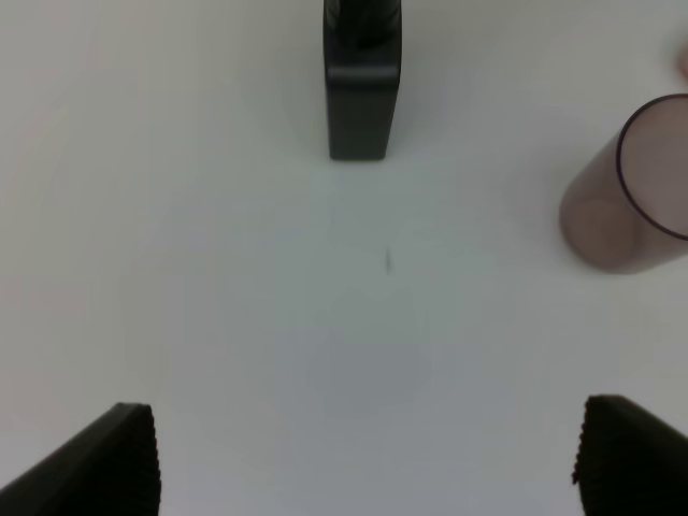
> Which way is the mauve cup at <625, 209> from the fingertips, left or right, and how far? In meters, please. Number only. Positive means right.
0.119
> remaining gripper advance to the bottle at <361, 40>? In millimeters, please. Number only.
195
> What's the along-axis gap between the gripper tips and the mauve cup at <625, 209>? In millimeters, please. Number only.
173
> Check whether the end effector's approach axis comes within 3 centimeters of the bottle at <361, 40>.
No.
